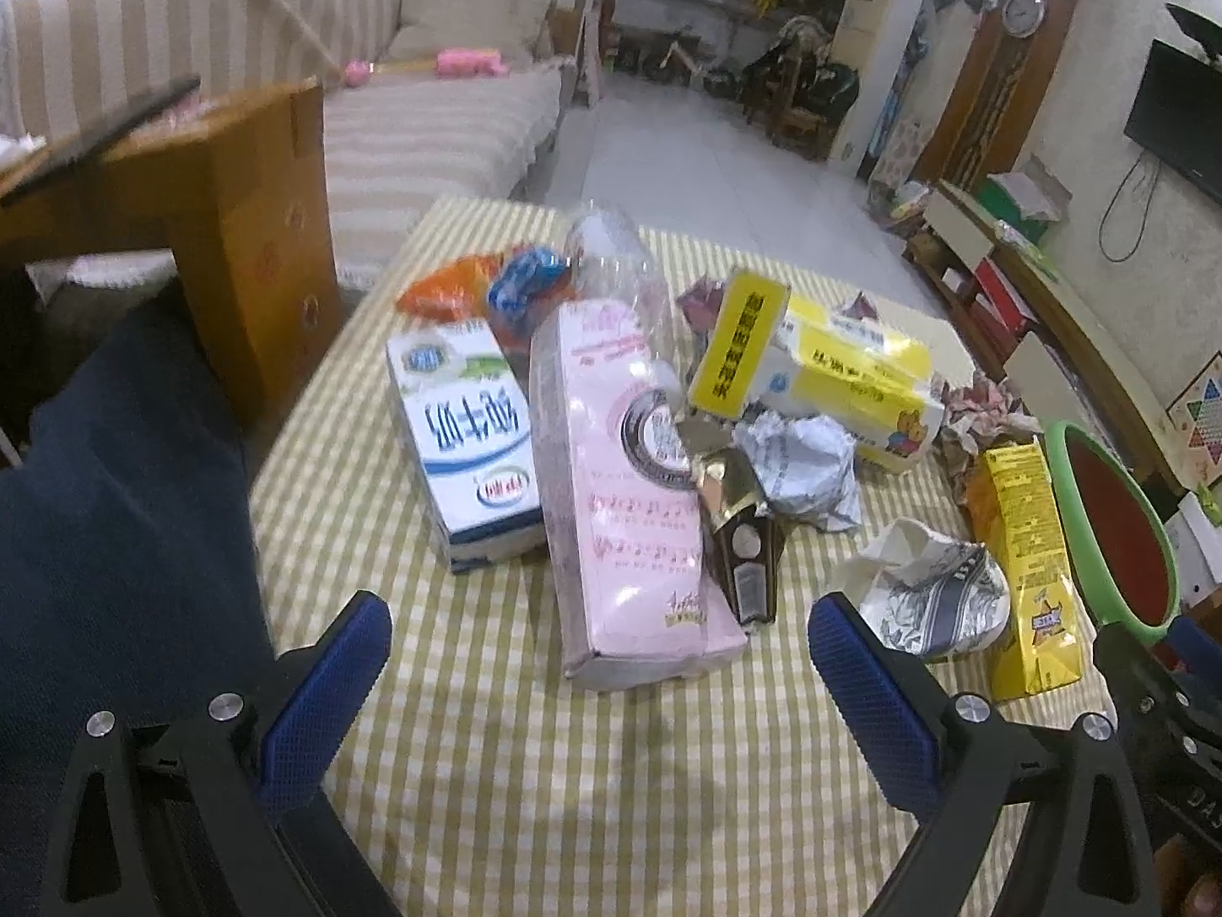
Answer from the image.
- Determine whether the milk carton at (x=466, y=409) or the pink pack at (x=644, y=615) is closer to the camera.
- The pink pack.
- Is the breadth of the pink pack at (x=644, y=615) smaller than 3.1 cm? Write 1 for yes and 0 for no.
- 0
